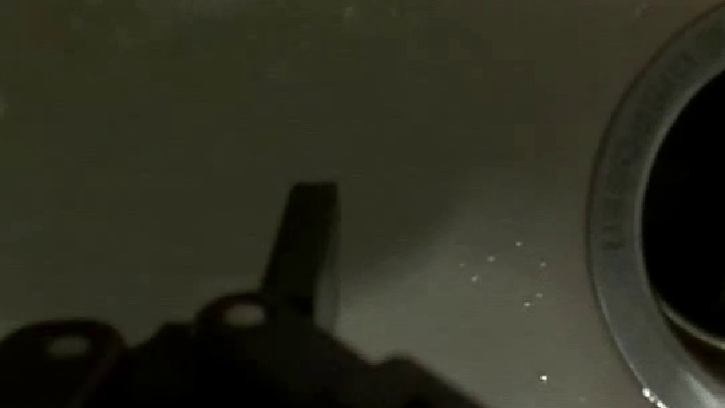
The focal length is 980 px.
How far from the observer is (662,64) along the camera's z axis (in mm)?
209

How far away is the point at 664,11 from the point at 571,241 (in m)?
0.05

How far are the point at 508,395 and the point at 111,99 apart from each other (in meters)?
0.11

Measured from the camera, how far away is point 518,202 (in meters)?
0.21

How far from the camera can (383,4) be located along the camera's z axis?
0.683 feet

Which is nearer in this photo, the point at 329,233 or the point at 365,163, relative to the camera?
the point at 329,233

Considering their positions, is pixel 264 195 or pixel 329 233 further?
pixel 264 195

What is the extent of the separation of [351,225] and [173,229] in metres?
0.04

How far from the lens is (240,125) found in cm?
21.3

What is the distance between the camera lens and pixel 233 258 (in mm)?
217

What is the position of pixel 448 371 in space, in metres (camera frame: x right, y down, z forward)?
(0.019, 0.037, 0.219)

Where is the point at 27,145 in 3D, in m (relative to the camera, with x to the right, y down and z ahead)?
(-0.072, -0.013, 0.214)

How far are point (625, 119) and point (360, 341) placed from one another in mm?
76

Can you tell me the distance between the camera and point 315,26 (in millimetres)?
209

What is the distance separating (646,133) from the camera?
8.35 inches

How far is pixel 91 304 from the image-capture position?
0.716ft

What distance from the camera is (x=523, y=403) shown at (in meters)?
0.22

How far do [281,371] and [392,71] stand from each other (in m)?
0.12

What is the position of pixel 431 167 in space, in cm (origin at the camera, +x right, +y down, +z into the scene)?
(1.5, -0.8, 21.3)

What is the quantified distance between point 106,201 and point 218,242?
0.03 meters
